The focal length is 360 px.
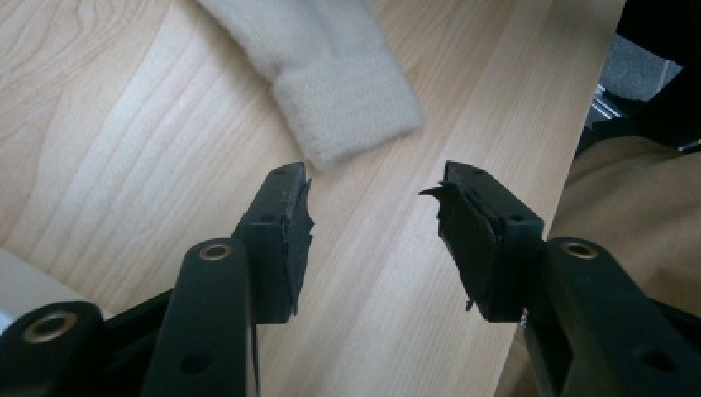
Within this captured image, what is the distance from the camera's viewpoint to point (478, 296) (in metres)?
0.087

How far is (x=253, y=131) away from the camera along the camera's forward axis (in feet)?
0.615

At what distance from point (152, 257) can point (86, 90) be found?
0.288 ft

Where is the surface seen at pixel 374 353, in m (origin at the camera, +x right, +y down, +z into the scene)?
(0.012, 0.076, 0.176)

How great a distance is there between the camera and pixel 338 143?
0.183m

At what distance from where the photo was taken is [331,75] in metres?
0.195

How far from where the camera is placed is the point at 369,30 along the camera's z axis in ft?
0.735

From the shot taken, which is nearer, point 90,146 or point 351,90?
point 90,146

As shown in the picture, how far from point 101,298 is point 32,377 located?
0.401 feet

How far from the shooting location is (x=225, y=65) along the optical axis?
19.3 cm

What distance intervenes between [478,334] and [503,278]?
130 mm

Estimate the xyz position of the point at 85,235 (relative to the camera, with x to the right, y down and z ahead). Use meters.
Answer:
(-0.116, 0.016, 0.155)

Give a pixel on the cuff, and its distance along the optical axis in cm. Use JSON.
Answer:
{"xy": [343, 100], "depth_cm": 19.3}

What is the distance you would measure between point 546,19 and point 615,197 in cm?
14.5

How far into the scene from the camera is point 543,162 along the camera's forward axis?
235mm

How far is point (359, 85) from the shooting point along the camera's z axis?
0.204 meters

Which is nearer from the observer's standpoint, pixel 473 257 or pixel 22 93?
pixel 473 257

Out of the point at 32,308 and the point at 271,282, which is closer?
the point at 271,282
